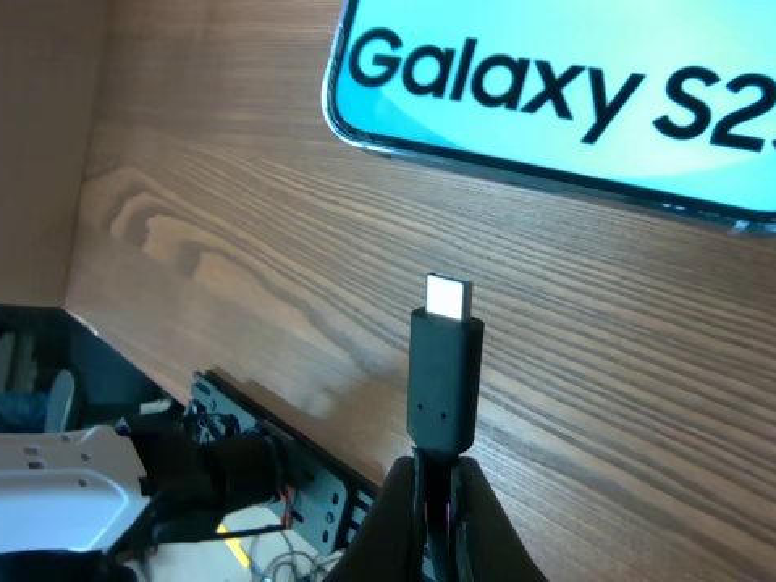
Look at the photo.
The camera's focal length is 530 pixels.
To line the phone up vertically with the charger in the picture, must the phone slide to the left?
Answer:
yes
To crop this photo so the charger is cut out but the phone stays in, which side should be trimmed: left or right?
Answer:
left
